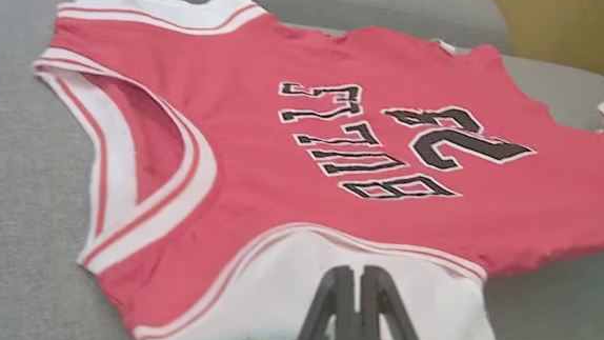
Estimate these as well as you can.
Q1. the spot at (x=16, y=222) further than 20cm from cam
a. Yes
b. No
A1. a.

